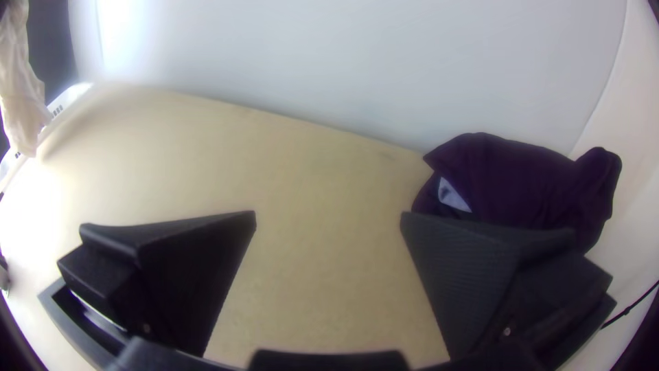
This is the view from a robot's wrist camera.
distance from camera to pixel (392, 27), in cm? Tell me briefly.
Estimated at 41.7 centimeters.
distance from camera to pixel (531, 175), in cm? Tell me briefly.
Estimated at 20.5 centimeters.
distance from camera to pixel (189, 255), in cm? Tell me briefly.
Estimated at 5.7 centimeters.
